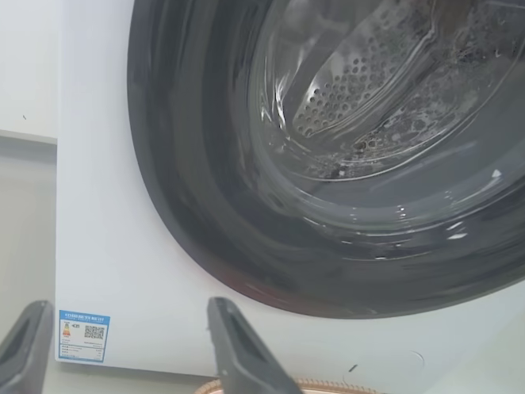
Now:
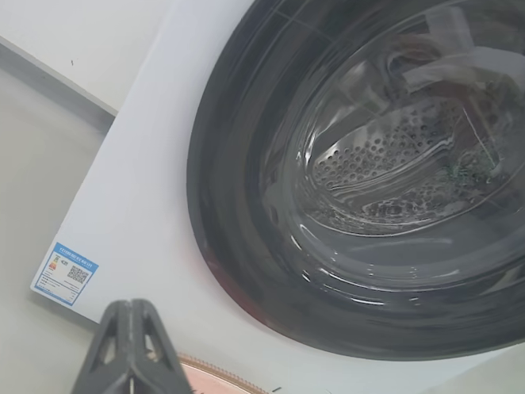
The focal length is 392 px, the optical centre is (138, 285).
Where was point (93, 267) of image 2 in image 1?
[105, 320]
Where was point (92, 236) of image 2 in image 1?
[89, 288]
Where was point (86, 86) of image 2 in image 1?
[47, 132]
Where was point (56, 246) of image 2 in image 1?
[61, 314]
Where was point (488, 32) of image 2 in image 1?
out of view
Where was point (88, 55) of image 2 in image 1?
[37, 104]
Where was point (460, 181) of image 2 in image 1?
[465, 66]
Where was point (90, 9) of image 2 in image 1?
[21, 60]
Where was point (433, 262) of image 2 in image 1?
[473, 173]
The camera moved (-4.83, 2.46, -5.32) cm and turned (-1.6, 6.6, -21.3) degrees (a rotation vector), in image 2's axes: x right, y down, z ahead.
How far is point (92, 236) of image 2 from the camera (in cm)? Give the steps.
Same point in image 1: (89, 288)
Lens distortion: small
Corrected for the turn = (89, 288) rotated by (1.6, -6.6, 21.3) degrees = (48, 250)
Parallax in x = 48 − 92 = -44 px
Pixels from centre = 48 − 138 = -90 px
Depth = (focal length × move right − pixels from centre × move ahead) ÷ parallax = (392 × (-4.83) − (-90) × (-5.32)) ÷ (-44) = (-1893.36 − 478.8) ÷ (-44) = -2372.16 ÷ (-44) = 53.9 cm
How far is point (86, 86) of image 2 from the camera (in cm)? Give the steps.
Same point in image 1: (47, 132)
Lens distortion: small
Corrected for the turn = (47, 132) rotated by (1.6, -6.6, 21.3) degrees = (65, 83)
Parallax in x = 65 − 86 = -21 px
Pixels from centre = 65 − 138 = -73 px
Depth = (focal length × move right − pixels from centre × move ahead) ÷ parallax = (392 × (-4.83) − (-73) × (-5.32)) ÷ (-21) = (-1893.36 − 388.36) ÷ (-21) = -2281.72 ÷ (-21) = 108.7 cm
